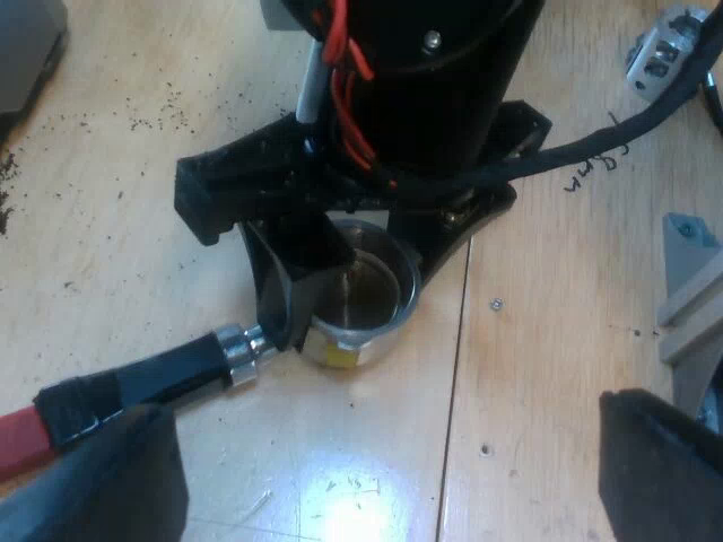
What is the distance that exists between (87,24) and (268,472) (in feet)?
0.903

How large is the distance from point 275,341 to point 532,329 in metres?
0.125

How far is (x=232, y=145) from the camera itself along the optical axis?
218 mm

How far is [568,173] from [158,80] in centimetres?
22.8

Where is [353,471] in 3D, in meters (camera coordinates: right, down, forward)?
(-0.007, 0.078, 0.290)

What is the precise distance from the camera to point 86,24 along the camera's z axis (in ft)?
1.280

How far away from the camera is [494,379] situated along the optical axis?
1.027 feet

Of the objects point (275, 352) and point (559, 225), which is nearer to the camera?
point (275, 352)

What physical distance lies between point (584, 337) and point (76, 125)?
0.278 metres

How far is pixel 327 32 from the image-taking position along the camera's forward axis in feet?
0.598

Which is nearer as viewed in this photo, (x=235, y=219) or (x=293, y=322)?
(x=235, y=219)

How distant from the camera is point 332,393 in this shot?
305mm

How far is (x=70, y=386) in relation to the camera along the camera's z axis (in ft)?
0.879

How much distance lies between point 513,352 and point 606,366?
0.043 m

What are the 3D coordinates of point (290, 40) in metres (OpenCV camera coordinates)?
(-0.046, -0.144, 0.399)

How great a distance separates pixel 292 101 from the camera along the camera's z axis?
14.91 inches

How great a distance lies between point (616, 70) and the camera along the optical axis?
408mm

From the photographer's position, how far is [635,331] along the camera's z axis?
33.1cm

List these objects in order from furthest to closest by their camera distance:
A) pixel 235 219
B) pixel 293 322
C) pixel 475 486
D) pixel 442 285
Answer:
1. pixel 442 285
2. pixel 475 486
3. pixel 293 322
4. pixel 235 219

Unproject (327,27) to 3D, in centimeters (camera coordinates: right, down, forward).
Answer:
(-1.1, -6.9, 18.1)

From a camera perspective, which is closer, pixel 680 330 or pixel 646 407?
pixel 646 407

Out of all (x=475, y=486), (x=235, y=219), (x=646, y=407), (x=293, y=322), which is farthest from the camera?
(x=475, y=486)
